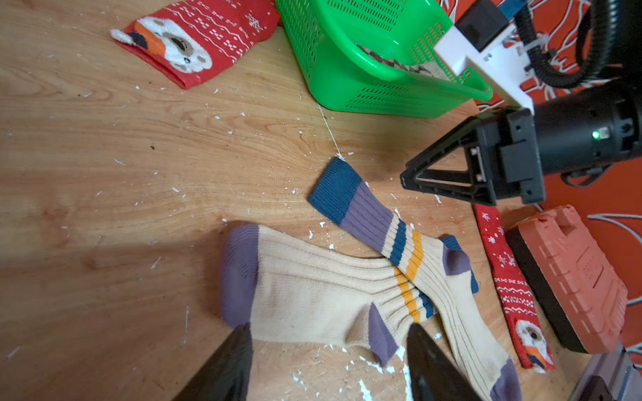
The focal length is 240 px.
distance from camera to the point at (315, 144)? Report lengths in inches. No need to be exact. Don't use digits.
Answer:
eleven inches
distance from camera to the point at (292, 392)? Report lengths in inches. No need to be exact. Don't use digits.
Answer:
seven inches
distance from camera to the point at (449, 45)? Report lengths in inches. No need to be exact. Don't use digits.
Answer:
seven inches
